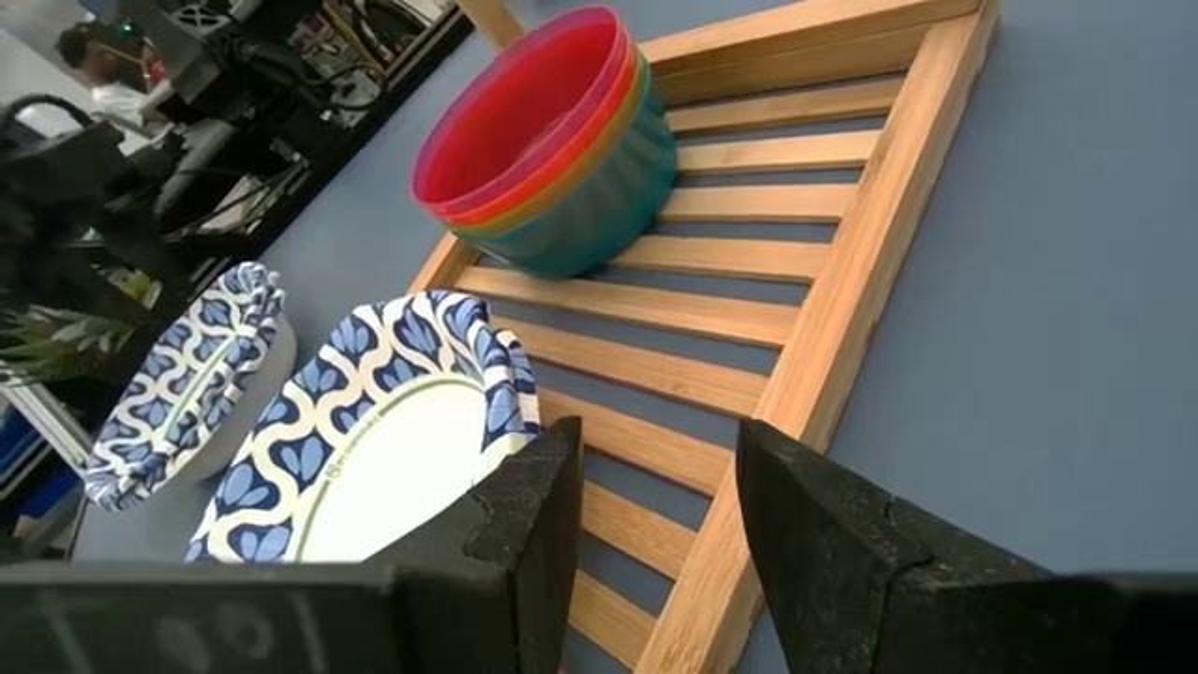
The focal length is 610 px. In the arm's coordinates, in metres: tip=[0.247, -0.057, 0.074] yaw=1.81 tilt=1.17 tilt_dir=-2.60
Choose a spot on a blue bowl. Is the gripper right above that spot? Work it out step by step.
Blue bowl: pixel (555, 246)
Going straight down, the gripper lands at: (836, 587)
Error right in the image ≈ -0.073 m
Error up in the image ≈ 0.148 m
Image right, in the arm's axes = (cos(yaw), sin(yaw)) = (cos(1.81), sin(1.81)) = (-0.237, 0.972)
Image up, in the arm's axes = (-sin(yaw), cos(yaw)) = (-0.972, -0.237)
Move = error right * image right + error up * image up = -0.073 * (-0.237, 0.972) + 0.148 * (-0.972, -0.237) = (-0.127, -0.106) m
Target = tip + move = (0.247, -0.057) + (-0.127, -0.106) = (0.120, -0.163) m
Length of the move = sqrt((-0.127)^2 + (-0.106)^2) = 0.165 m
Lined up (within 0.02 m)? 0.165 >= 0.02, so no
